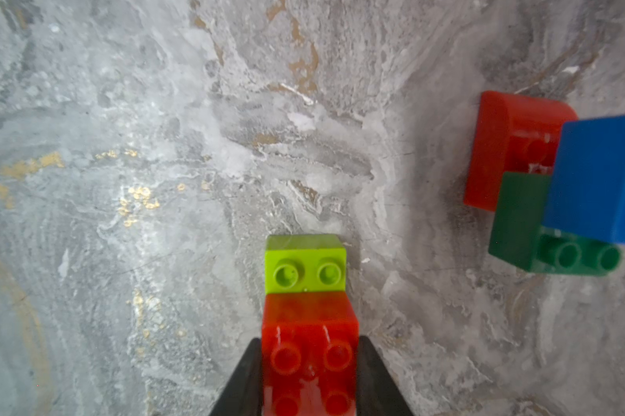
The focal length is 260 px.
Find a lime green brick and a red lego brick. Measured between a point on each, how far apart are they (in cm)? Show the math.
Lime green brick: pixel (304, 264), depth ~ 9.9 cm
Red lego brick: pixel (307, 362), depth ~ 8.4 cm
Difference in the image plane ~ 2.6 cm
Depth difference = 9.9 - 8.4 = 1.5 cm
Distance = sqrt(difference in the image plane**2 + depth difference**2) = sqrt(2.6**2 + 1.5**2) = 3.0 cm
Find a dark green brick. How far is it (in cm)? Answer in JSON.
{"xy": [522, 222], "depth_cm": 9.4}
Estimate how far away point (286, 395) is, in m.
0.08
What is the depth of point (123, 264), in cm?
11.4
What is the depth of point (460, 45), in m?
0.12
